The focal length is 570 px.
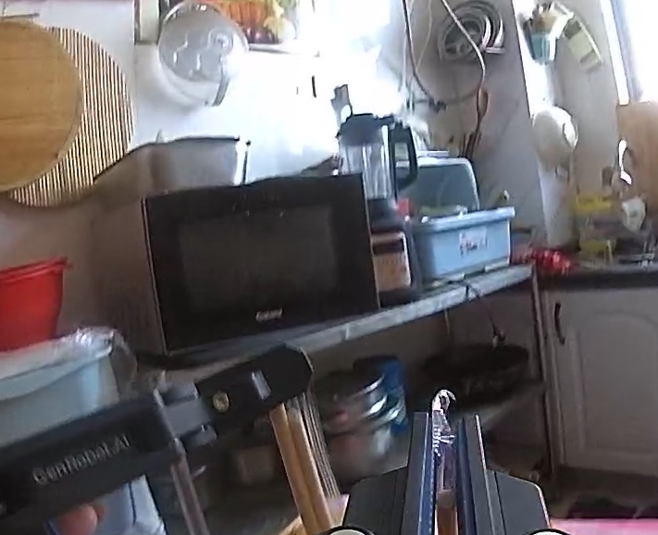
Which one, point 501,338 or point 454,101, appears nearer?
point 501,338

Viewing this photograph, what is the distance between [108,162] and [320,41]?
2.525ft

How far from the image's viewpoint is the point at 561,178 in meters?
1.937

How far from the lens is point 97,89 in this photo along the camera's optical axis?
1149 millimetres

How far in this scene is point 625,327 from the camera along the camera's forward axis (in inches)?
55.80

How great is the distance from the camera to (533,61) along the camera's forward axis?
1861mm

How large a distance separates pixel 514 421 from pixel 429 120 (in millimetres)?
1050

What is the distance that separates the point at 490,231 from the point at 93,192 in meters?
1.045

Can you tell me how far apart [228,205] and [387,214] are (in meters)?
0.445

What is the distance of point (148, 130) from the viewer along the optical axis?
4.126 ft

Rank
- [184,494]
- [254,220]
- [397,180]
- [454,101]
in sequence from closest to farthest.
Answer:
[184,494] < [254,220] < [397,180] < [454,101]

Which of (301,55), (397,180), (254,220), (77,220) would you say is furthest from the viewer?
(301,55)

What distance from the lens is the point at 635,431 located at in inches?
56.32

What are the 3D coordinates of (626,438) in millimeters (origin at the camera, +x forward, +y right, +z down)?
(1460, 864, 509)

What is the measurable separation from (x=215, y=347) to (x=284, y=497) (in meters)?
0.413

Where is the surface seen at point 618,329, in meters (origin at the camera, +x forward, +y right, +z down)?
(1.434, 0.803, 0.170)

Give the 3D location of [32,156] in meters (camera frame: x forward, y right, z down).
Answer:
(1.036, -0.614, -0.225)

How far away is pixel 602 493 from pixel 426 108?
1405 millimetres

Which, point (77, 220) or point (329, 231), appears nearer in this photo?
point (329, 231)

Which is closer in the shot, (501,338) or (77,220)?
(77,220)

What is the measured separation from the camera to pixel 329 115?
1626mm

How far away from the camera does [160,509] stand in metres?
0.978

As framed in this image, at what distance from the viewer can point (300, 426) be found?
0.596ft
